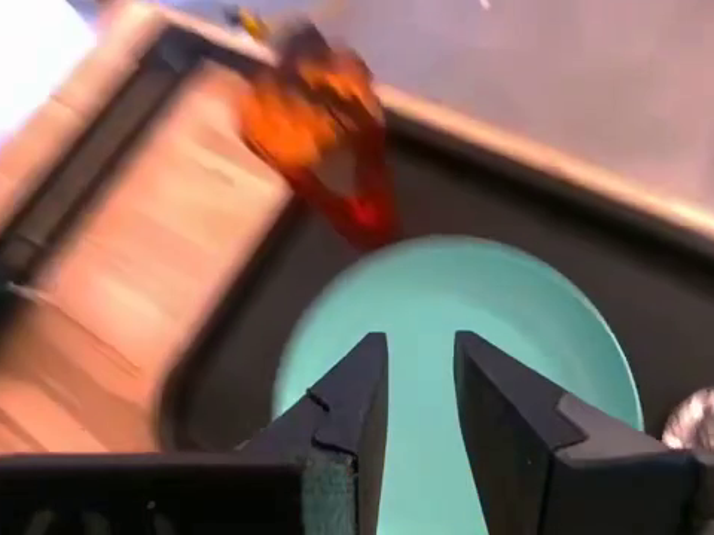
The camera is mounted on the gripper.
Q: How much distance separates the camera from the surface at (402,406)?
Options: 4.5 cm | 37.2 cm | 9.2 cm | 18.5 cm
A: 37.2 cm
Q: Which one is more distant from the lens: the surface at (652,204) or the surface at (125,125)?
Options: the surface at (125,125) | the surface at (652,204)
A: the surface at (125,125)
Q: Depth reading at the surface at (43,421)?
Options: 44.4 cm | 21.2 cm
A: 44.4 cm
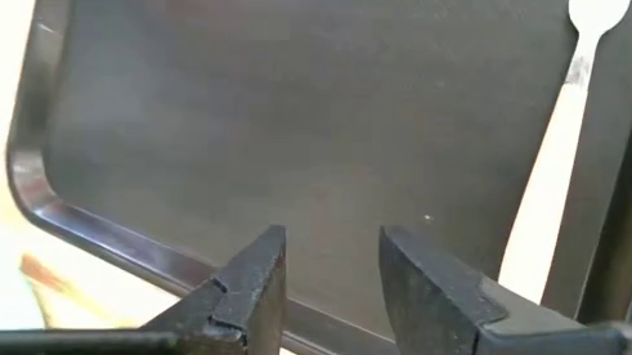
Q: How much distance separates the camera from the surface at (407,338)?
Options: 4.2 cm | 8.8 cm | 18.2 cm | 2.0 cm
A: 8.8 cm
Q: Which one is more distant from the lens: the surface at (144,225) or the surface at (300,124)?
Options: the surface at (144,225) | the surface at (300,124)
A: the surface at (144,225)
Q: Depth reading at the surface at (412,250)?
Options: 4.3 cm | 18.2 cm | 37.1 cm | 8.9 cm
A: 8.9 cm
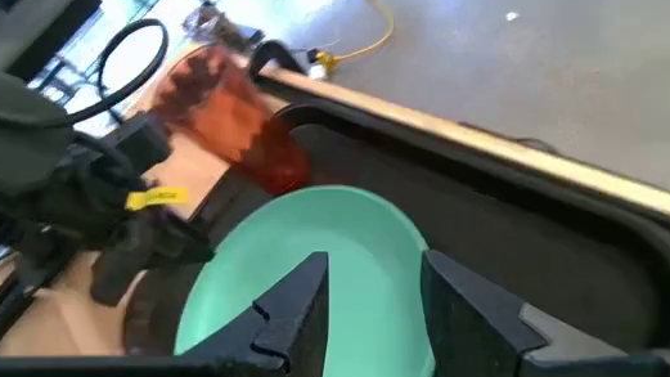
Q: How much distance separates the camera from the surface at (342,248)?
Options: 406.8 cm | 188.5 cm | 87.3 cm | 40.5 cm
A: 40.5 cm
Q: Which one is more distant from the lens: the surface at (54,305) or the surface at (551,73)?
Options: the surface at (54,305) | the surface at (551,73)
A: the surface at (551,73)
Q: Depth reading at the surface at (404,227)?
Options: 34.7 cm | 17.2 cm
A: 34.7 cm
